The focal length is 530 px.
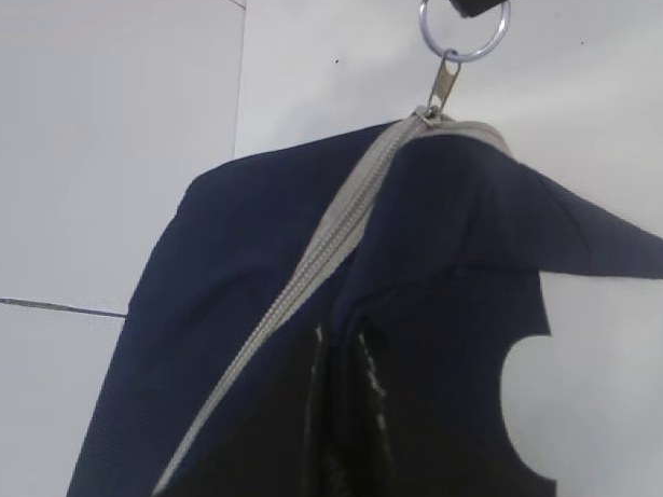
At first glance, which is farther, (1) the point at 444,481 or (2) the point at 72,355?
(2) the point at 72,355

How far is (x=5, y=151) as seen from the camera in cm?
42.2

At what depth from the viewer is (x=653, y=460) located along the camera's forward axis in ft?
0.829

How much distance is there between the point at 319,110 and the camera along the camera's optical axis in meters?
0.500

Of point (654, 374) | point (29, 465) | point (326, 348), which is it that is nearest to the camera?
point (326, 348)

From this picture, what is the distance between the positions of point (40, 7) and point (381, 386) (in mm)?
506

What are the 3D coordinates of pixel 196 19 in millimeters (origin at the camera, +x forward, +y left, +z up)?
(571, 147, 249)

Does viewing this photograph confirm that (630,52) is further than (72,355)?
No

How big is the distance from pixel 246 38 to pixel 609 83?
17.68 inches

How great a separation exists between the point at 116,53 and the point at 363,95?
0.241 metres

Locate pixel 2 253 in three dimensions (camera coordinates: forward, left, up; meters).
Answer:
(0.411, 0.253, -0.004)

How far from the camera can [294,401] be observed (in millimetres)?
87

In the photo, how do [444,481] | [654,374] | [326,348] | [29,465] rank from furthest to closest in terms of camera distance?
[29,465] > [654,374] > [326,348] > [444,481]

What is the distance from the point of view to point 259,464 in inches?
2.75

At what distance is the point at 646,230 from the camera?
0.907ft

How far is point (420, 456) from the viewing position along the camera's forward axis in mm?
72

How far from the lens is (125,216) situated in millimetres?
484

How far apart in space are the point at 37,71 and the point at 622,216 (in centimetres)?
45.5

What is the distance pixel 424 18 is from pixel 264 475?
41.4 cm

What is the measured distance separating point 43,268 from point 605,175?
41.0 cm

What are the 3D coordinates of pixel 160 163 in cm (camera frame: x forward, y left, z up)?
(51.5, 16.7, 8.3)

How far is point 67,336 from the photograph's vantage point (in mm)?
436

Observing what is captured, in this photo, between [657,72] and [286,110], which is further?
[286,110]
